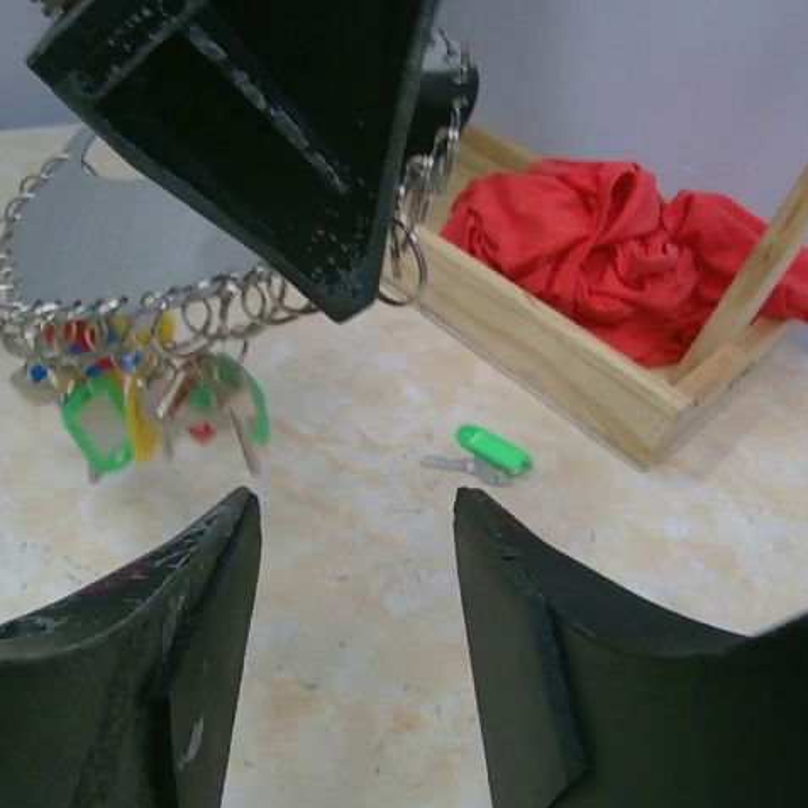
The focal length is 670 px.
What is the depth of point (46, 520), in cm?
30.2
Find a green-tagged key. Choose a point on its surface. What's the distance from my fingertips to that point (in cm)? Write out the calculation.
Where the fingertips would meet: pixel (362, 502), depth ≈ 14.9 cm
Green-tagged key: pixel (478, 441), depth ≈ 39.2 cm
Ahead = object depth - fingertip depth = 39.2 - 14.9 = 24.3 cm
Right of the fingertips ≈ 6.2 cm
Down from the fingertips ≈ -0.3 cm
Straight-line distance = sqrt(ahead^2 + right^2 + down^2) = sqrt(24.3^2 + 6.2^2 + (-0.3)^2) = 25.1 cm
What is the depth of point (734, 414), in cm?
47.1
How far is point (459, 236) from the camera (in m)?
0.494
